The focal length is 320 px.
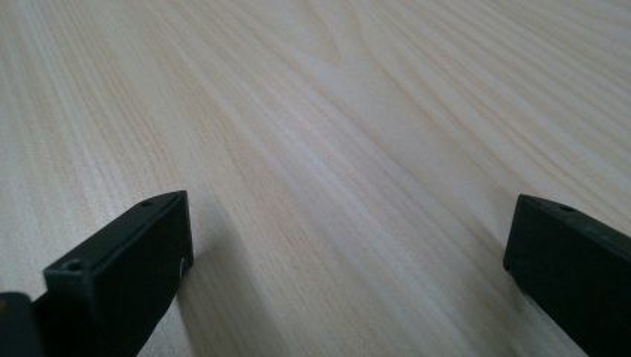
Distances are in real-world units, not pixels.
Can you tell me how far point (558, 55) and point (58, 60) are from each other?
0.213 metres

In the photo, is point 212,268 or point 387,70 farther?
point 387,70

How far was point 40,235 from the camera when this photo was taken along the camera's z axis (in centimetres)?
10.2

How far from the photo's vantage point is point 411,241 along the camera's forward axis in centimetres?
10.0

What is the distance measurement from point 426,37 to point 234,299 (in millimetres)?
129

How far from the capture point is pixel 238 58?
0.136 meters

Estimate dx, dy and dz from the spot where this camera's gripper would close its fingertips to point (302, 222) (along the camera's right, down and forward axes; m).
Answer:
(-0.013, 0.008, -0.009)

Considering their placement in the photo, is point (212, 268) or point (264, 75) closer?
point (212, 268)

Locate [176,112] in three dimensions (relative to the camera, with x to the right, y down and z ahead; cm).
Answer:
(-5.3, -2.5, 12.4)

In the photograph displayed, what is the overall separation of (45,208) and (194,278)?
0.058 m

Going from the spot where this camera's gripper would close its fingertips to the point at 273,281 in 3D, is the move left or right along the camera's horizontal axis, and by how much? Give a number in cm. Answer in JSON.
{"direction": "left", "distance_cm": 2.1}

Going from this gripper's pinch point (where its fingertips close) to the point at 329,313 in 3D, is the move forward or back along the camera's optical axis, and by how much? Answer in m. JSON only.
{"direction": "back", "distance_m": 0.021}

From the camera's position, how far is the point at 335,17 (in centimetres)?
14.7

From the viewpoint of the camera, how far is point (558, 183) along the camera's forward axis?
109mm

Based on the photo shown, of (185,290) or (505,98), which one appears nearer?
(185,290)

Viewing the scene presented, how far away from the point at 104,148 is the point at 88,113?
0.019m

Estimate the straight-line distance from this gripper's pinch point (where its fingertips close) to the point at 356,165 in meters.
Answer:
0.012

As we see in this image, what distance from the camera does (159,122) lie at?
121 mm

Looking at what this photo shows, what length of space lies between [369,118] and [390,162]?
20mm

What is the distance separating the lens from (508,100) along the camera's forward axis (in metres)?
0.125

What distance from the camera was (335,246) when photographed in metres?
0.100

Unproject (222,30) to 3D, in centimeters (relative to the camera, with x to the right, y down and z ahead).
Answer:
(-4.1, -6.6, 14.4)

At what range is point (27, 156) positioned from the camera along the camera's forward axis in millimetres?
116

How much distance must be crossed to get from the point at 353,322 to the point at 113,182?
91 mm

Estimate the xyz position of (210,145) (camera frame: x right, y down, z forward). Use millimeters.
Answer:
(-38, -12, 117)
